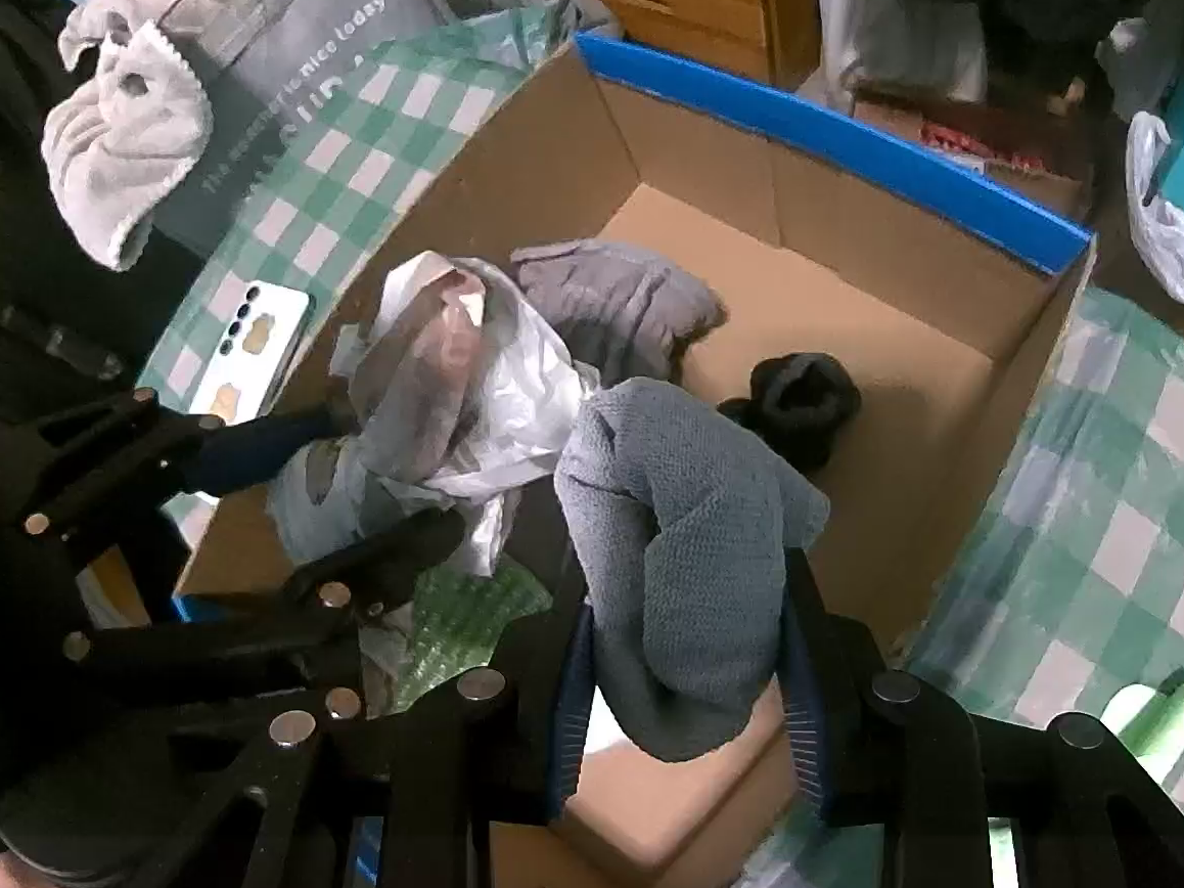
farther from viewpoint the box vs the towel: box
the towel measured width (centimeters): 3.6
the towel length (centimeters): 5.5
